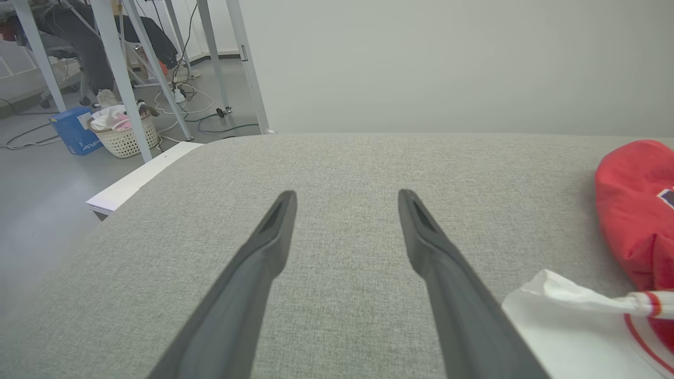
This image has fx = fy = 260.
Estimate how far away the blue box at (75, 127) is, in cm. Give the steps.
Physical size: about 21.0 cm
Endpoints: (68, 110), (86, 154)
Apparent size = sqrt((86 - 68)^2 + (154 - 110)^2) = 48 px
Depth = focal length * physical size / apparent size = 260 * 21.0 / 48 = 113.8 cm
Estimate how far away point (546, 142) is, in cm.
33.7
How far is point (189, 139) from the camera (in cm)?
125.9
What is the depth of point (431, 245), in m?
0.077
